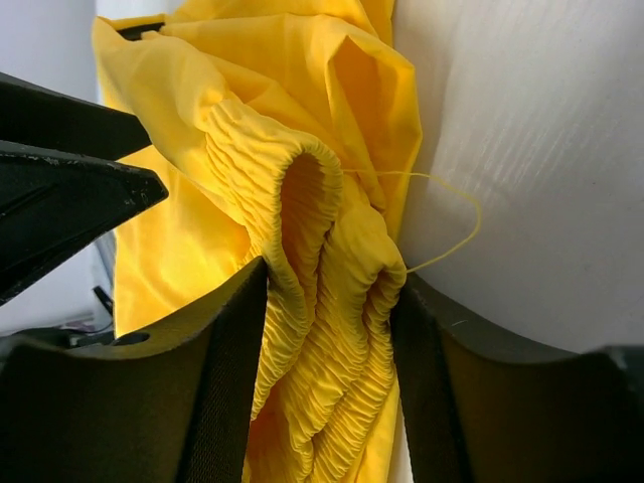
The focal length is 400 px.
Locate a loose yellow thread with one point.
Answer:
(479, 215)

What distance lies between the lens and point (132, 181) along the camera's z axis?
0.15 metres

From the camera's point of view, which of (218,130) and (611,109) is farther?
(218,130)

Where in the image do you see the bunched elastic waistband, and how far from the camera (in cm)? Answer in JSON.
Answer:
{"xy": [331, 302], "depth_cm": 16.0}

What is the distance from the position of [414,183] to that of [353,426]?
10.8cm

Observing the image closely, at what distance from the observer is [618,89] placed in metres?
0.10

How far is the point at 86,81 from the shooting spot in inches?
21.10

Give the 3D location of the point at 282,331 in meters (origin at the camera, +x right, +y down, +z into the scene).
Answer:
(-0.020, 0.038, 0.160)

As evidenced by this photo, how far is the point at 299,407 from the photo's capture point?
179 millimetres

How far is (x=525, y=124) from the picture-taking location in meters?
0.12

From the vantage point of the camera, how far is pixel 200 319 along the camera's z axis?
96mm

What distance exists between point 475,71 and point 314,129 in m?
0.07

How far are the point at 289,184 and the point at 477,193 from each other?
0.227 ft

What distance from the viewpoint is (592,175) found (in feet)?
0.34

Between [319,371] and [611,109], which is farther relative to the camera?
[319,371]

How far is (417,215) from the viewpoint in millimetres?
152

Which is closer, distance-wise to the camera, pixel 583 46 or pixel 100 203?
pixel 583 46

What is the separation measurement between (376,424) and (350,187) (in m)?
0.10

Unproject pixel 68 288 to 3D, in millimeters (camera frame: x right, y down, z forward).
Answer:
(-461, 92, 683)
